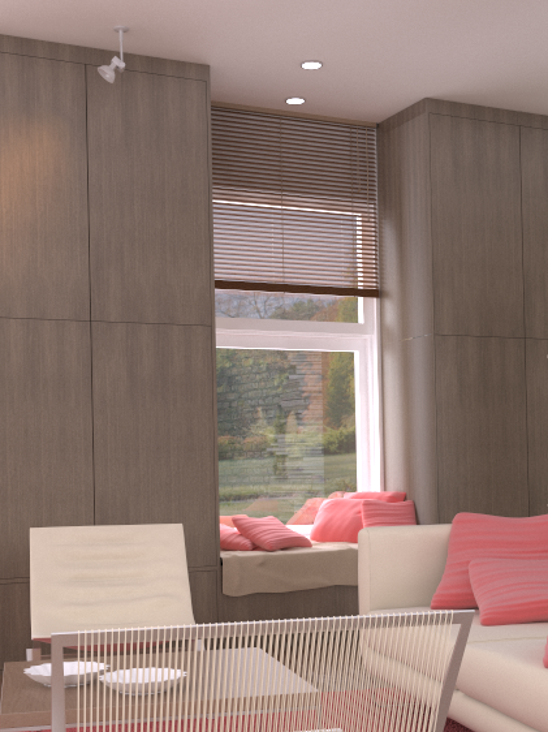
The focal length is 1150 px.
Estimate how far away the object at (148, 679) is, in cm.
323.2
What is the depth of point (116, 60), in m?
5.755
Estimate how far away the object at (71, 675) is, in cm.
337.6
